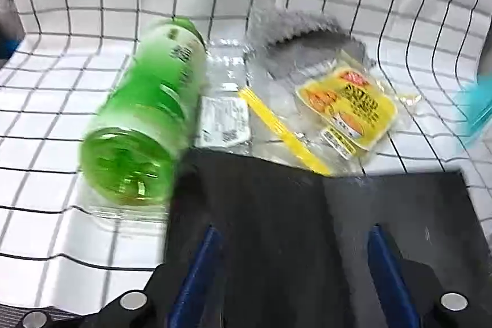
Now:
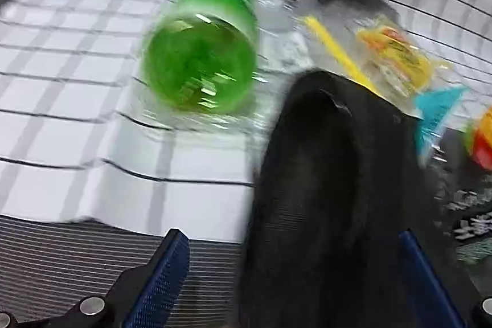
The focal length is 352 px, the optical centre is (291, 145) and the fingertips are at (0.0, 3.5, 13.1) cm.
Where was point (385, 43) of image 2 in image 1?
[337, 92]
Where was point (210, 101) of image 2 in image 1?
[143, 196]
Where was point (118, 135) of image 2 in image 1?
[71, 228]
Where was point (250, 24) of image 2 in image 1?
[170, 119]
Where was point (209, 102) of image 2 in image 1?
[143, 196]
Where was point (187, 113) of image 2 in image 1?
[130, 204]
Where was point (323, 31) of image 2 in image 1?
[257, 99]
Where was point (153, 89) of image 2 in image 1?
[97, 185]
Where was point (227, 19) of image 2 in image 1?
[139, 127]
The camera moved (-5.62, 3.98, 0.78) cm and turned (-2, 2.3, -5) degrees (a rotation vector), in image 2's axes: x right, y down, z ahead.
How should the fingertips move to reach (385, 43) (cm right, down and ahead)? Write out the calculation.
Match in image 1: (337, 92)
Lens distortion: too large to triangulate
Depth by eye ~ 31.3 cm
Right of the camera ~ 8.9 cm
Down from the camera ~ -9.6 cm
Offset = (right, down, depth) - fingertips = (8.9, -9.6, 31.3) - (0.0, 3.5, 13.1) = (8.9, -13.1, 18.2) cm
Between the fingers? no
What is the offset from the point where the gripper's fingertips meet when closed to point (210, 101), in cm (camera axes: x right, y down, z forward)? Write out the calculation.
Match in image 1: (143, 196)
Lens distortion: too large to triangulate
Depth by eye ~ 19.7 cm
Right of the camera ~ -4.7 cm
Down from the camera ~ -2.5 cm
Offset = (right, down, depth) - fingertips = (-4.7, -2.5, 19.7) - (0.0, 3.5, 13.1) = (-4.7, -6.0, 6.6) cm
Between the fingers? no
